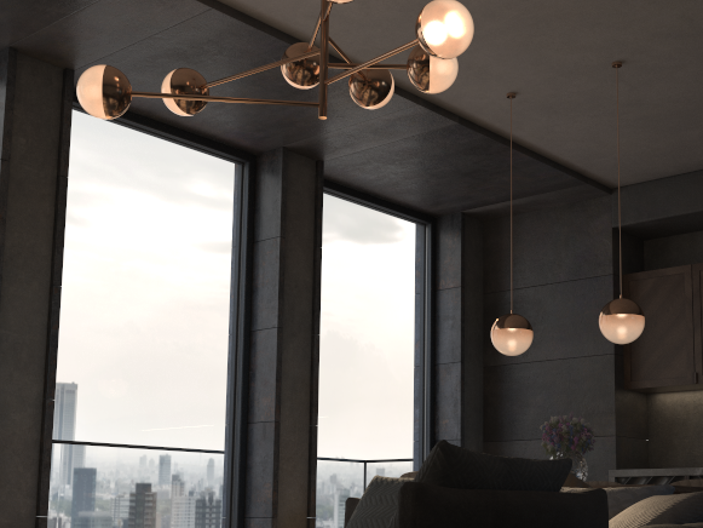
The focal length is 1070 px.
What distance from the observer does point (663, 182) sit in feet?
25.1

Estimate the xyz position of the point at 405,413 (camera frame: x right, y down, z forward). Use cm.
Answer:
(42, 114, 811)

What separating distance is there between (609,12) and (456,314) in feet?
11.5

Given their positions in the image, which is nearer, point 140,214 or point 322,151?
point 140,214

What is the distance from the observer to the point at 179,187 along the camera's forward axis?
6.86 metres

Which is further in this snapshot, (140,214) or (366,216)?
(366,216)

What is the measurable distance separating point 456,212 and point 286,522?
3001mm

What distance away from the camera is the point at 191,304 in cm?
679

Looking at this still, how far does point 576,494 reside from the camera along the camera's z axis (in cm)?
262

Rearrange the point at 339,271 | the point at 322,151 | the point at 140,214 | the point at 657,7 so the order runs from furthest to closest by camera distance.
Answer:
the point at 339,271 → the point at 322,151 → the point at 140,214 → the point at 657,7

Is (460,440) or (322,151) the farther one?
(460,440)

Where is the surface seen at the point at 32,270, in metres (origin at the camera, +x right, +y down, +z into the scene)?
(-1.65, 0.04, 5.73)

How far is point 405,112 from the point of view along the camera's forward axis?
21.3 ft

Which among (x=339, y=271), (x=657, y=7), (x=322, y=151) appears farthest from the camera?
(x=339, y=271)

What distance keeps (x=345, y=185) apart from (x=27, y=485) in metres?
3.37

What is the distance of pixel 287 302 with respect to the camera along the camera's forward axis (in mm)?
7014

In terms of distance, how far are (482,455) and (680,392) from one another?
5766 millimetres

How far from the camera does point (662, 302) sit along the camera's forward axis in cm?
763

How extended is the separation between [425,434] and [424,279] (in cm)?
123

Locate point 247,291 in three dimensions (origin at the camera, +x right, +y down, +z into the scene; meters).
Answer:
(-0.68, 0.18, 7.08)

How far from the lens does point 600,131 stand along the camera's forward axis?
22.4ft

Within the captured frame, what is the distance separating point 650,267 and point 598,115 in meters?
1.99

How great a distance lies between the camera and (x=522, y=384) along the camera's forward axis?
8.18m
